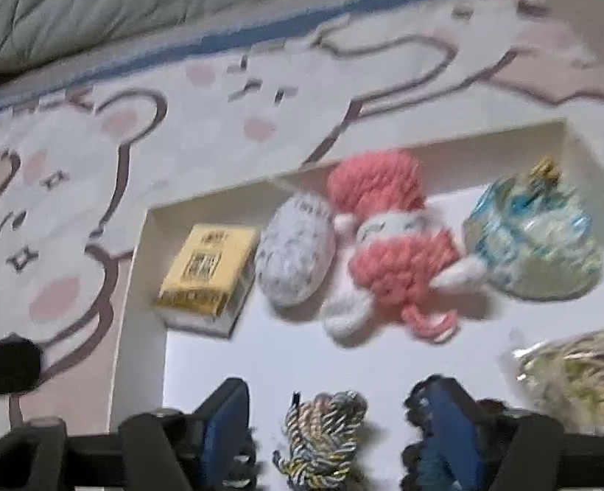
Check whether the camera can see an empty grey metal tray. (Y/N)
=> N
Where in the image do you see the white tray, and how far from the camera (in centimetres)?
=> (143, 259), 37.3cm
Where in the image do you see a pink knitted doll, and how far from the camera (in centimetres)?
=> (393, 244), 31.2cm
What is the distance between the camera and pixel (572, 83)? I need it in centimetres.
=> 43.2
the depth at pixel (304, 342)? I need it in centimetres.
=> 34.3
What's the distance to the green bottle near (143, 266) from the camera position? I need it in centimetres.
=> no green bottle in this image
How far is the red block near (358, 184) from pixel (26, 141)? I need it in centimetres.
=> not in view
